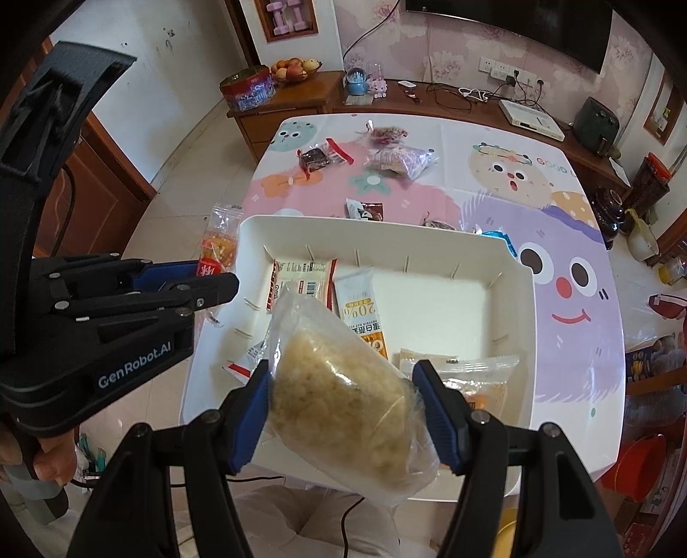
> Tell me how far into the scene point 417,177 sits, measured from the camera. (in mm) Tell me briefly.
From the viewpoint of this photo, point 417,177 is 377 mm away.
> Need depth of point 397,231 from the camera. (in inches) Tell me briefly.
Point 397,231 lies at roughly 9.9 in from the camera.
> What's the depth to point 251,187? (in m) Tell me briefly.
Point 251,187 sits 0.417 m from the camera.
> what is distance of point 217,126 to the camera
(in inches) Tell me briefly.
The camera is separated from point 217,126 by 70.5 in.
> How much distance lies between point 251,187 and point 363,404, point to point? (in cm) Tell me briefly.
Going straight from point 251,187 to point 363,404 covers 43.5 cm.
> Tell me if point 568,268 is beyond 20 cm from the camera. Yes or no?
yes
